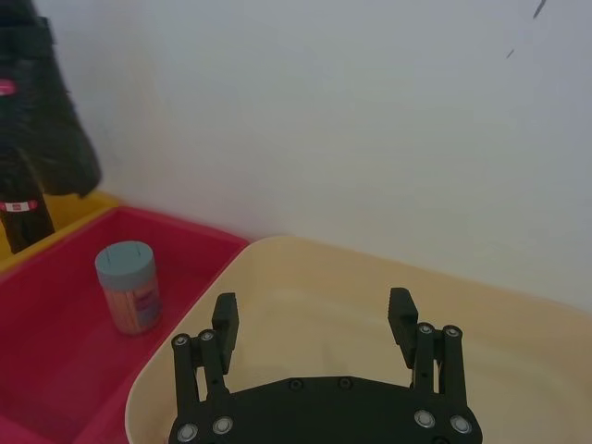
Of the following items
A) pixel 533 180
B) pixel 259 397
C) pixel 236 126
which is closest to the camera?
pixel 259 397

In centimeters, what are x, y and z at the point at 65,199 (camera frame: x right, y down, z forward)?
(-29.1, -2.8, 45.1)

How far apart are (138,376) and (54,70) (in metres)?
0.21

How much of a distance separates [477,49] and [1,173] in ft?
1.46

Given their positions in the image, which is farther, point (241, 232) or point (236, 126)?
point (241, 232)

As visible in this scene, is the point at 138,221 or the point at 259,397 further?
the point at 138,221

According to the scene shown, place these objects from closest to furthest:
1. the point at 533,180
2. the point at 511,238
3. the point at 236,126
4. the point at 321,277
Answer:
1. the point at 533,180
2. the point at 511,238
3. the point at 236,126
4. the point at 321,277

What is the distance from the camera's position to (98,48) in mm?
365

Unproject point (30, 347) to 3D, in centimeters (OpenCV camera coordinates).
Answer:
(-24.3, 11.4, 32.8)

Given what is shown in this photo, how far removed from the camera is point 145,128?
0.40m

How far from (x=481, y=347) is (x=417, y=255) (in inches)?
4.32

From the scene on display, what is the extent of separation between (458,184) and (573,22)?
0.421ft

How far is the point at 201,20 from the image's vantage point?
317 millimetres

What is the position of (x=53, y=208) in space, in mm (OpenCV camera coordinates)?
(-314, -17, 463)

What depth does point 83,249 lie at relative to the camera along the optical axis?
37.9cm

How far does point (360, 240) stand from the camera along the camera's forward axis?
37.1 centimetres

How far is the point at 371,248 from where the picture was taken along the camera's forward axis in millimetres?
371

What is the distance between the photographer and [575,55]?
23.2cm

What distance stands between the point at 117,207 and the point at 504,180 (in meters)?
0.40

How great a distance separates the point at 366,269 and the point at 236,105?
208mm

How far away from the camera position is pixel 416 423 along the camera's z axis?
0.10 meters

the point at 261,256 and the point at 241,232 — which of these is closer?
the point at 261,256

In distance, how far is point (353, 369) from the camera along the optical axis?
13.58 inches
